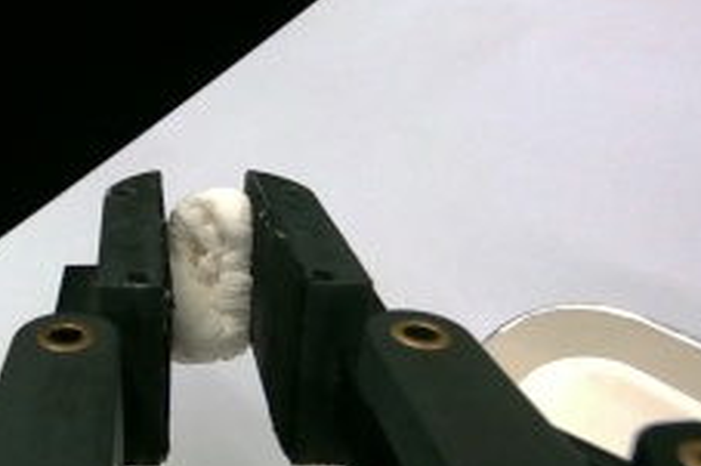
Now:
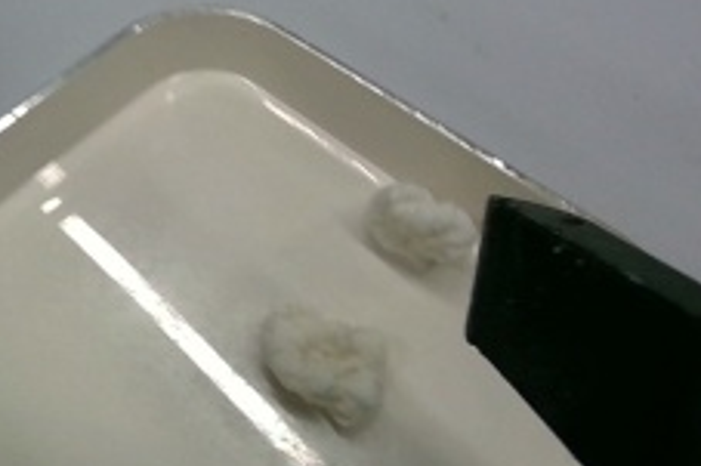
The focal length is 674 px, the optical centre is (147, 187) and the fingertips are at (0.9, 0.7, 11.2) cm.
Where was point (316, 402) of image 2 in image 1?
out of view
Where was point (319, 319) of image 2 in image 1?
out of view
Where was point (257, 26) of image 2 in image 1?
[627, 319]
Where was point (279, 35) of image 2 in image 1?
[653, 328]
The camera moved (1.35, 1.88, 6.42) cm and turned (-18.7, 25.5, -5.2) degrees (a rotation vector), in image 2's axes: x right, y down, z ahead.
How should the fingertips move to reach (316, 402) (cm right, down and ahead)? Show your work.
Same point in image 1: out of view, so can't triangulate
Depth by eye: about 13.2 cm
Right of the camera = (x - centre x) * depth / focal length = (316 - 147) * 13.2 / 674 = 3.3 cm
Down from the camera = (y - centre y) * depth / focal length = (402 - 187) * 13.2 / 674 = 4.2 cm
Offset = (right, down, depth) - fingertips = (3.3, 4.2, 13.2) - (0.9, 0.7, 11.2) = (2.4, 3.5, 2.0) cm
Between the fingers? no
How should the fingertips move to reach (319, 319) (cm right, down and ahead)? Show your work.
Same point in image 1: out of view, so can't triangulate
Depth by eye: about 14.0 cm
Right of the camera = (x - centre x) * depth / focal length = (319 - 147) * 14.0 / 674 = 3.6 cm
Down from the camera = (y - centre y) * depth / focal length = (319 - 187) * 14.0 / 674 = 2.7 cm
Offset = (right, down, depth) - fingertips = (3.6, 2.7, 14.0) - (0.9, 0.7, 11.2) = (2.7, 2.0, 2.8) cm
Between the fingers? no
